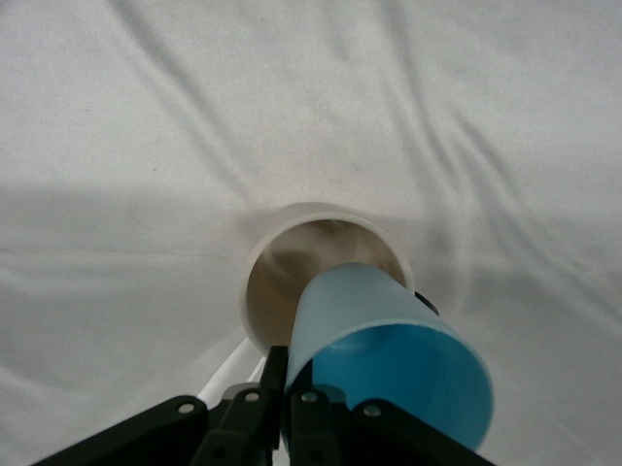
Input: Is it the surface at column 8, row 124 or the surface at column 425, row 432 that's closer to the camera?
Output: The surface at column 425, row 432
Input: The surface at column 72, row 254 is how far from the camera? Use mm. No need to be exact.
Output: 269 mm
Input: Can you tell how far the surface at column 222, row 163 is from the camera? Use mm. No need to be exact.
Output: 266 mm
